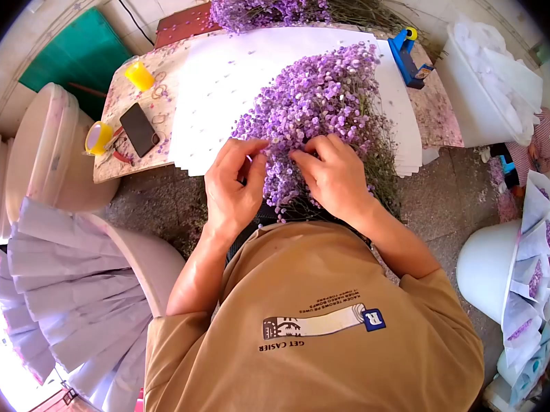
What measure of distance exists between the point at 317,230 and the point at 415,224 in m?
1.088

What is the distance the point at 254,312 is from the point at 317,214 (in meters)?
0.223

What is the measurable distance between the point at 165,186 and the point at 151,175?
135 mm

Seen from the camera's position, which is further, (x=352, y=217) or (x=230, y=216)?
(x=352, y=217)

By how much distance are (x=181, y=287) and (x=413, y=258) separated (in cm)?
39.3

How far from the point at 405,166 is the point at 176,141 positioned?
1.977 feet

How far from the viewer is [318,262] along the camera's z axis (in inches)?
11.70

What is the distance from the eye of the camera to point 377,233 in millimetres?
296

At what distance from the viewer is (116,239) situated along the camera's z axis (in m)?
0.500

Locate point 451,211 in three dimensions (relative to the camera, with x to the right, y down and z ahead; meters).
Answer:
(1.248, 0.024, 1.107)

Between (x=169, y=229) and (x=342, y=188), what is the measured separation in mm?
1099

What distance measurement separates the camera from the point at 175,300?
12.36 inches

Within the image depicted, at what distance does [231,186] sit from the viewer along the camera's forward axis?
0.246m

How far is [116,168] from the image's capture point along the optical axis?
48.6 centimetres

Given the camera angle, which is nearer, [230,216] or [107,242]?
[230,216]

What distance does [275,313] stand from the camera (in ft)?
0.758

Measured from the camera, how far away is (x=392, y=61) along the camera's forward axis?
493 mm

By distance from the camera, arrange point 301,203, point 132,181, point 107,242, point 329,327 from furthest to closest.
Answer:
point 132,181, point 107,242, point 301,203, point 329,327

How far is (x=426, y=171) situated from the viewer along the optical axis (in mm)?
1081

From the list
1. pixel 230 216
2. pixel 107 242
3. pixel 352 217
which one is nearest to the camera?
pixel 230 216

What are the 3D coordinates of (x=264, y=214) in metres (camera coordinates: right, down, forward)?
(-0.020, 0.016, 0.411)

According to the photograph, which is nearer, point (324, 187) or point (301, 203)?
point (324, 187)

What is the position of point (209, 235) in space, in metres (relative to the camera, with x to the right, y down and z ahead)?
(-0.090, 0.040, 0.280)
